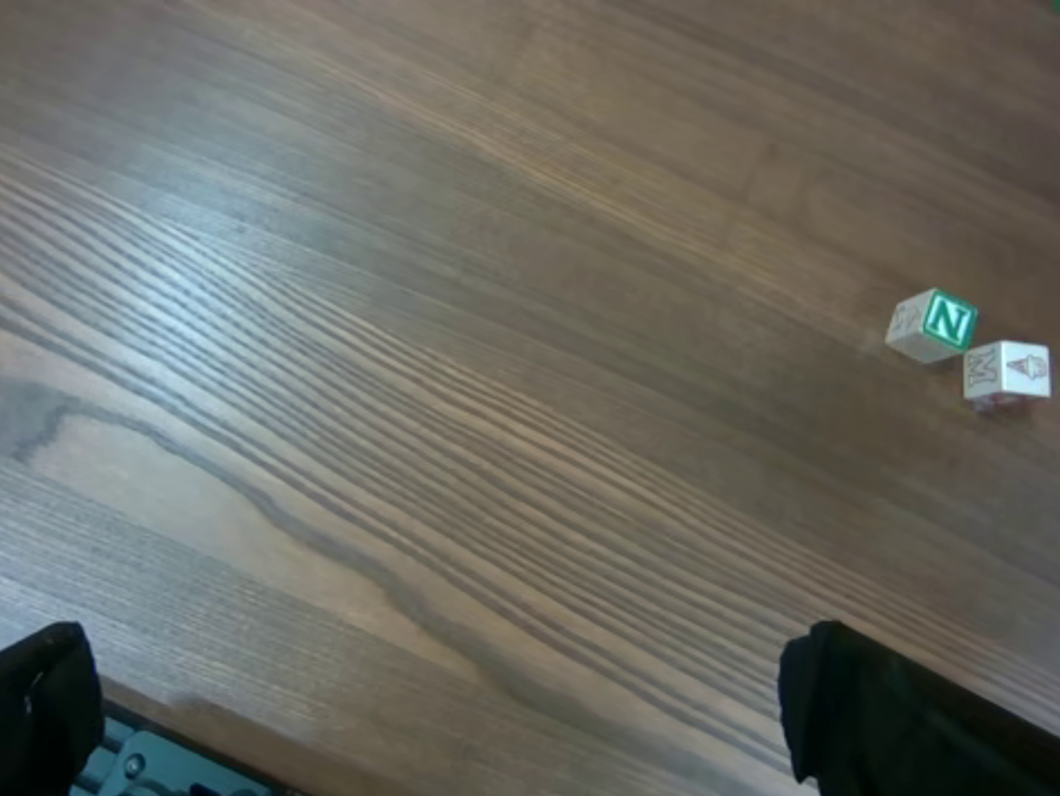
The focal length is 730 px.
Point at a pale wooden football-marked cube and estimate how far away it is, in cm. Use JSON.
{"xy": [931, 326], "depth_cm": 40.9}
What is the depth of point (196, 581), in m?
0.377
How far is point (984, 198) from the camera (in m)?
0.462
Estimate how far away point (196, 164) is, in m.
0.416
